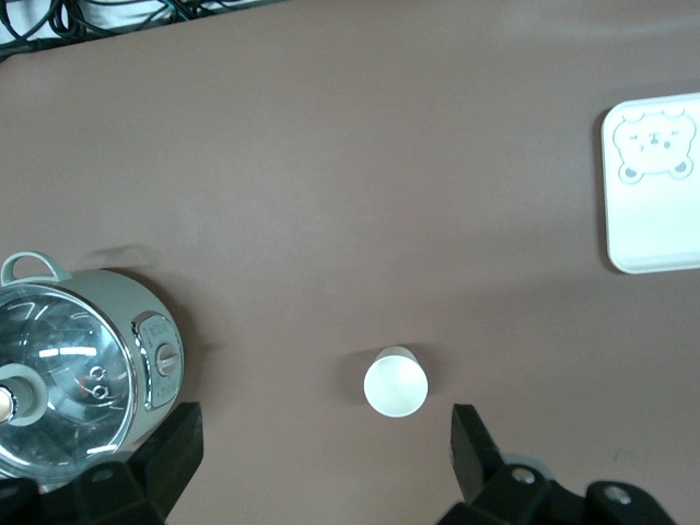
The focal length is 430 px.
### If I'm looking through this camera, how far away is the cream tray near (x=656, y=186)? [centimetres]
roughly 55.2 cm

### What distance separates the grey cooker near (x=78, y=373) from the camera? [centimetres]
roughly 56.7 cm

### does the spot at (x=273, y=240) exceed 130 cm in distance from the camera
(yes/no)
no

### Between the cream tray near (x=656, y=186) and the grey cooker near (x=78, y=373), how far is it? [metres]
roughly 0.809 m

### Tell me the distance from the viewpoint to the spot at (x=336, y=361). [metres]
roughly 0.602 m

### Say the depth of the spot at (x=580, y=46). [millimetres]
roughly 546 mm

